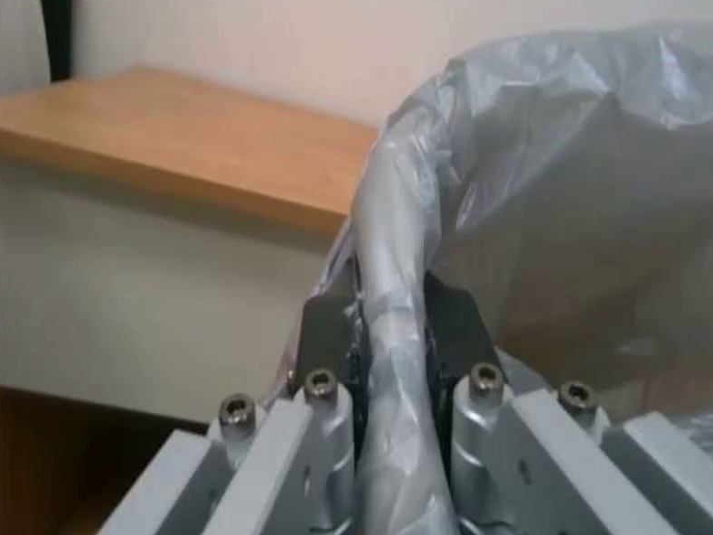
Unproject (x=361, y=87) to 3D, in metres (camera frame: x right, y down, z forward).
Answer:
(0.007, -0.192, 0.617)

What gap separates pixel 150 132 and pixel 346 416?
1.043 ft

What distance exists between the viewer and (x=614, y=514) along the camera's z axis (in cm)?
6.6

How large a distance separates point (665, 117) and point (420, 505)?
0.438 feet

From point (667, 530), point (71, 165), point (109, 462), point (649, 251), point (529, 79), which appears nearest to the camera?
point (667, 530)

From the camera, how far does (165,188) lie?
0.29m

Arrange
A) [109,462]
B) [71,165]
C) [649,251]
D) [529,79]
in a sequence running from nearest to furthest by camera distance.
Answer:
[529,79]
[649,251]
[71,165]
[109,462]

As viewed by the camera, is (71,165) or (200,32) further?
(200,32)

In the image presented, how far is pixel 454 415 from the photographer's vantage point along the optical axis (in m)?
0.10

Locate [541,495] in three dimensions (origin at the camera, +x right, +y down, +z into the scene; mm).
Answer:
(33, 31, 80)

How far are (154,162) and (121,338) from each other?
0.380ft

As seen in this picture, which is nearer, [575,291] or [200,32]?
[575,291]

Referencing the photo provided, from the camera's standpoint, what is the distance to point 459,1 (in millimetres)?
594

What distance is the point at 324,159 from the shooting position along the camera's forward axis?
1.363 feet

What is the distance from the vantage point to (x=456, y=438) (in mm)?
99

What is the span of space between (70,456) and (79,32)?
0.41 meters

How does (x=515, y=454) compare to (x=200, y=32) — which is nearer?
(x=515, y=454)

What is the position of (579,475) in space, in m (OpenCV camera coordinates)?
(0.036, 0.025, 0.072)

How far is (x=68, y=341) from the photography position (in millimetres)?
339

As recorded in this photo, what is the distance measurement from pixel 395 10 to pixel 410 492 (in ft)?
1.90

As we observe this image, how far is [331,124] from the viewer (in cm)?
56.5

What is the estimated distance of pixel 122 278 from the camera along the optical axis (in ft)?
1.07

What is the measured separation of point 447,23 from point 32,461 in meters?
0.62
